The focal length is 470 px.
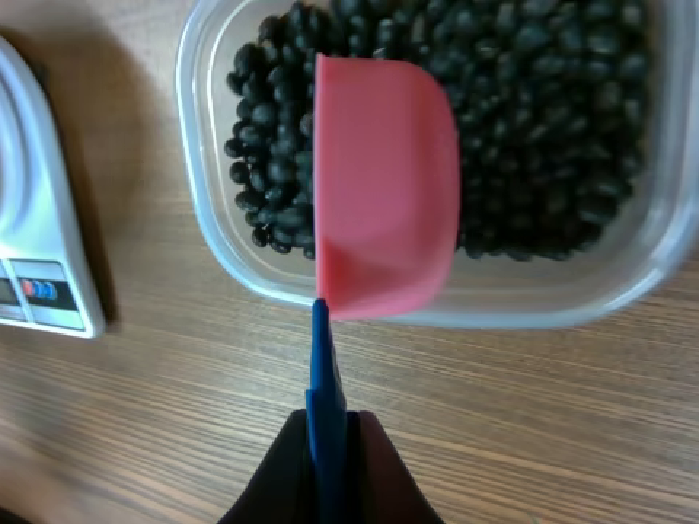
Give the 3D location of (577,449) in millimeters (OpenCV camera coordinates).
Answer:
(105, 86, 219)

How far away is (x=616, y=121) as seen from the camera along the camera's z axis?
138mm

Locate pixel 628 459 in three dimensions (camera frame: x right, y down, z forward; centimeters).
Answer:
(12.3, 8.7, 21.0)

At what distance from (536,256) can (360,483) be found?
0.122 meters

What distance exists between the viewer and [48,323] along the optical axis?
13.84 inches

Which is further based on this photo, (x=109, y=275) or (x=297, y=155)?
(x=109, y=275)

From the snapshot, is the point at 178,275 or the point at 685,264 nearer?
the point at 685,264

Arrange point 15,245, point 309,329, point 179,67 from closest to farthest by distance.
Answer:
point 179,67
point 309,329
point 15,245

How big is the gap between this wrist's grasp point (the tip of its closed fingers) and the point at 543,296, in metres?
0.078

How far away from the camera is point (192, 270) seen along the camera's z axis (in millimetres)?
292

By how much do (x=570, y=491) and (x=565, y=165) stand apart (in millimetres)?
164

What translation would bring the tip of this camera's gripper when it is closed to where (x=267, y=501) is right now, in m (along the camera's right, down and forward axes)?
(-0.008, -0.004, -0.035)

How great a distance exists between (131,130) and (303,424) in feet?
0.847

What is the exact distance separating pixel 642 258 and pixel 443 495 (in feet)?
0.622

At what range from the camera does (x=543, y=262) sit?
0.541 feet

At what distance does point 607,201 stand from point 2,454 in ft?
2.026

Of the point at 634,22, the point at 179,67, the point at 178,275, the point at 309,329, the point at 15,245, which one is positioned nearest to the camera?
the point at 634,22

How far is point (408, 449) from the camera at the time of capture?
26.0cm

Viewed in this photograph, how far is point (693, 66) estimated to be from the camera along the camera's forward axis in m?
0.107

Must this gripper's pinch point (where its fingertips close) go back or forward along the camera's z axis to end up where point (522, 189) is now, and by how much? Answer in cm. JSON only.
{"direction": "forward", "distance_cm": 6.3}

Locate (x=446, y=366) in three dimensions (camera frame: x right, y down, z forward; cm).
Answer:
(4.8, 5.2, 23.6)

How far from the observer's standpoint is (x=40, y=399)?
42.5 centimetres

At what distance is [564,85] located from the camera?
5.57 inches

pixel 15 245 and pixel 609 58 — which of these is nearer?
pixel 609 58

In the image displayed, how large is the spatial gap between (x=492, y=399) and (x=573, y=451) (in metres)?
0.041

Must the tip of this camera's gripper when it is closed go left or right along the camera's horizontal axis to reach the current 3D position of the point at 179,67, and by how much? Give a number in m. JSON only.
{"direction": "left", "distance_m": 0.056}

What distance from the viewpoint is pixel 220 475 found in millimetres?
340
